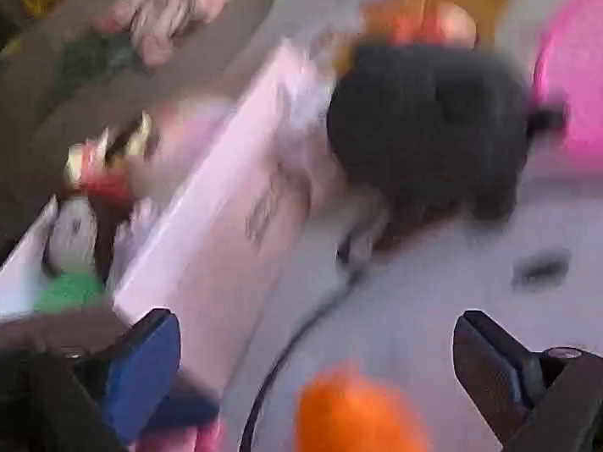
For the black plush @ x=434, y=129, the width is 0.081 metres.
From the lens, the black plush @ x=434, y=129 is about 0.220 metres away.
